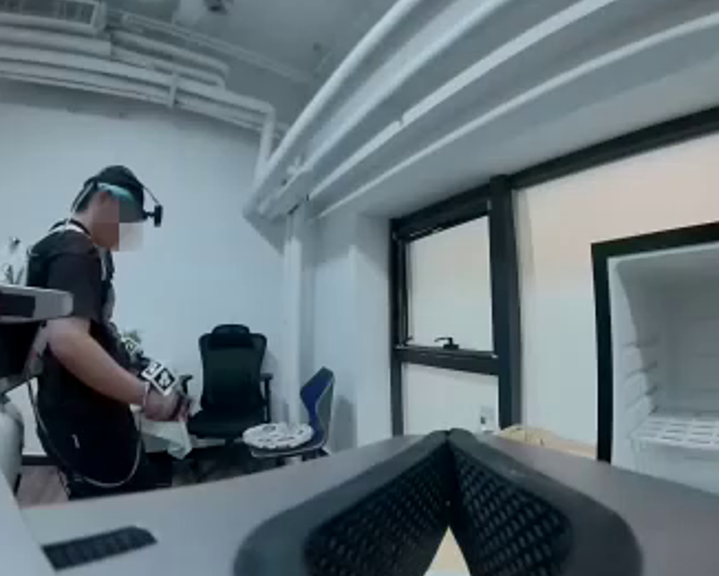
(1) point <477, 29> vs point <444, 118>, which is further away
Solution: point <444, 118>
(2) What's the distance from my viewpoint to point <226, 3>?
Solution: around 1.59 m
(3) i need the depth for point <309, 385>
Solution: around 2.05 m
(4) Tell me the distance between the camera and point <638, 429>.
Solution: around 0.33 m
